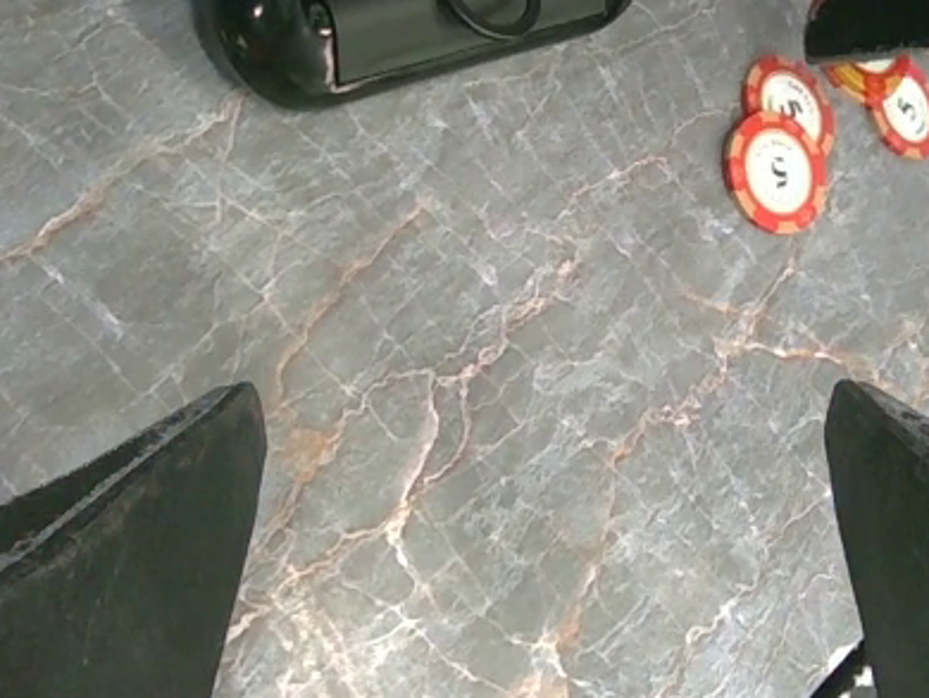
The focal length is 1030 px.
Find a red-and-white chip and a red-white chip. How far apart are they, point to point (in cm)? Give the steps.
Red-and-white chip: at (775, 165), depth ~ 33.1 cm
Red-white chip: at (908, 113), depth ~ 37.8 cm
Offset across the image ~ 6.4 cm
Depth offset = 37.8 - 33.1 = 4.7 cm
Total distance = sqrt(offset across the image**2 + depth offset**2) = sqrt(6.4**2 + 4.7**2) = 7.9 cm
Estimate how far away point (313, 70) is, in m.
0.232
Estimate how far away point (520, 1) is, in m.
0.265
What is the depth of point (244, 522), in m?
0.140
